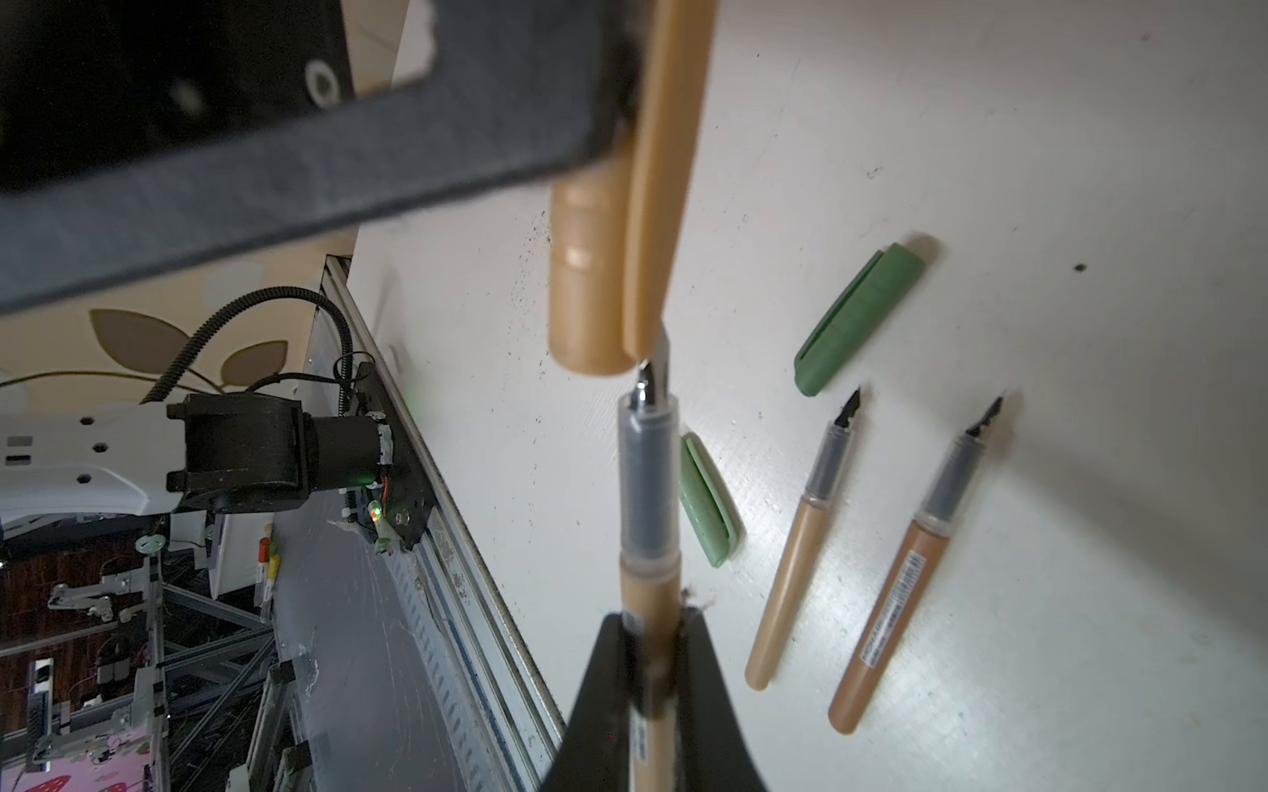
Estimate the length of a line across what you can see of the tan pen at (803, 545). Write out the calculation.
Actual size ≈ 12.2 cm
Edge pixels: (755, 690), (855, 391)
Apparent size = √((855 - 755)² + (690 - 391)²) = 315 px
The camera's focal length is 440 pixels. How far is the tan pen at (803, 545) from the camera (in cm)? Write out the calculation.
Distance = focal length × actual size / apparent size = 440 × 12.2 / 315 = 17.0 cm
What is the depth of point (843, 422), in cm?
16.4
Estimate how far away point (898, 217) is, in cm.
16.1
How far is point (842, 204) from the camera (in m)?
0.17
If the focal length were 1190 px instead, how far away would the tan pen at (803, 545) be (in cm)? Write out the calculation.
Distance = focal length × actual size / apparent size = 1190 × 12.2 / 315 = 46.1 cm
